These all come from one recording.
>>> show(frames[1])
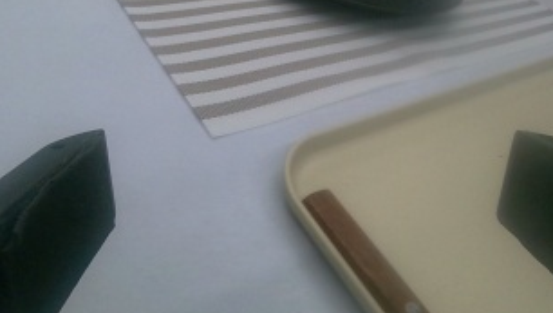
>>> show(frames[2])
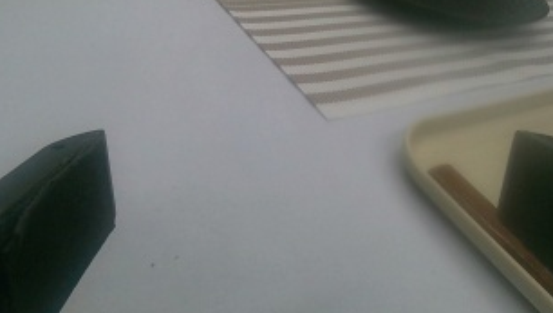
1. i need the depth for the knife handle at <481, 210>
6.8 inches.
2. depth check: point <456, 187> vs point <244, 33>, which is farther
Point <244, 33>.
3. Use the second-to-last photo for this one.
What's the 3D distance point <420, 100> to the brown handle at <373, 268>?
5.3 inches.
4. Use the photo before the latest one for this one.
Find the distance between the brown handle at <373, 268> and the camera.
6.3 inches.
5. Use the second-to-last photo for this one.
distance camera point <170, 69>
9.7 inches.
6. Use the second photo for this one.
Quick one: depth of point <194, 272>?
5.9 inches.
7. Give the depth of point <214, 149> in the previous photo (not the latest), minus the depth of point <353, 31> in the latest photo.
-4.7 inches.
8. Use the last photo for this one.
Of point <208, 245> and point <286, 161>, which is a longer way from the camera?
Point <286, 161>.
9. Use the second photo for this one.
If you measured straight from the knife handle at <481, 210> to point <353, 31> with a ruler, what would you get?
8.0 inches.
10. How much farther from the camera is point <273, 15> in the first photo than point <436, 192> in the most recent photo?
5.6 inches.
